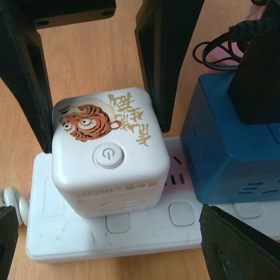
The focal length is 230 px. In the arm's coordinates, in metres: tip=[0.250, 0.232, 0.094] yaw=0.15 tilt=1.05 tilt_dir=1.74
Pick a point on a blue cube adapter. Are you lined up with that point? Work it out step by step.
Blue cube adapter: at (236, 151)
Spot straight below the gripper: (111, 243)
Offset right in the picture ≈ 0.060 m
Offset up in the picture ≈ 0.028 m
Picture right, in the arm's axes = (cos(yaw), sin(yaw)) = (cos(0.15), sin(0.15)) = (0.989, 0.149)
Picture up, in the arm's axes = (-sin(yaw), cos(yaw)) = (-0.149, 0.989)
Move = offset right × picture right + offset up × picture up = 0.060 × (0.989, 0.149) + 0.028 × (-0.149, 0.989) = (0.055, 0.037) m
New position = tip + move = (0.250, 0.232) + (0.055, 0.037) = (0.305, 0.269) m
Length of the move = √(0.055² + 0.037²) = 0.066 m
Lined up (within 0.02 m)? 0.066 ≥ 0.02, so no
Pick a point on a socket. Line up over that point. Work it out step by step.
Socket: at (73, 233)
Spot straight below the gripper: (111, 243)
Offset right in the picture ≈ -0.024 m
Offset up in the picture ≈ 0.006 m
Picture right, in the arm's axes = (cos(yaw), sin(yaw)) = (cos(0.15), sin(0.15)) = (0.989, 0.149)
Picture up, in the arm's axes = (-sin(yaw), cos(yaw)) = (-0.149, 0.989)
Move = offset right × picture right + offset up × picture up = -0.024 × (0.989, 0.149) + 0.006 × (-0.149, 0.989) = (-0.025, 0.002) m
New position = tip + move = (0.250, 0.232) + (-0.025, 0.002) = (0.225, 0.234) m
Length of the move = √((-0.025)² + 0.002²) = 0.025 m
Already lined up (within 0.02 m)? 0.025 ≥ 0.02, so no
